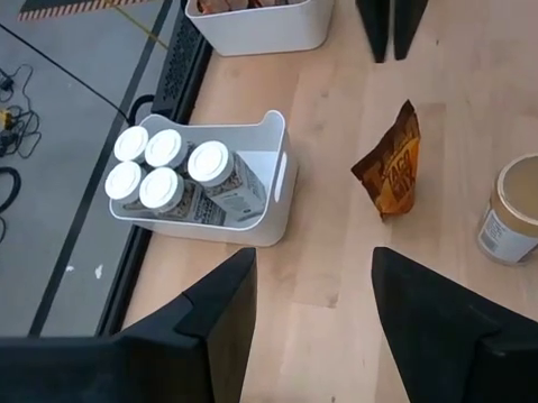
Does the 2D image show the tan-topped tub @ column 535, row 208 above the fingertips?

Yes.

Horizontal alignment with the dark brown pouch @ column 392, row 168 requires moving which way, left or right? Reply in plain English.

The lateral correction needed for the dark brown pouch @ column 392, row 168 is to the right.

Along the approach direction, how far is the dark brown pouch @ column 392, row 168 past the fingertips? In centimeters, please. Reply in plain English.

Along the gripper's pointing direction, the dark brown pouch @ column 392, row 168 lies ahead of the fingertips by 21.2 centimeters.

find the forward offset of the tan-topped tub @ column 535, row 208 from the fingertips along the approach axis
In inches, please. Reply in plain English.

For the fingertips to be even with the tan-topped tub @ column 535, row 208, the arm must advance 5.3 inches.

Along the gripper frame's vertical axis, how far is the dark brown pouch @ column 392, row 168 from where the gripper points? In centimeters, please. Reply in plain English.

The up/down offset of the dark brown pouch @ column 392, row 168 from the tool axis, in gripper coordinates, is 2.3 centimeters down.

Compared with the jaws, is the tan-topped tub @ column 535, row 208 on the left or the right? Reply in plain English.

Relative to the end effector, the tan-topped tub @ column 535, row 208 falls on the right.

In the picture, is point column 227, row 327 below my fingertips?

Yes.

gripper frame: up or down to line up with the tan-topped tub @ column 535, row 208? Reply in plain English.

In the gripper's frame, pointing straight at the tan-topped tub @ column 535, row 208 requires the gripper to move down.

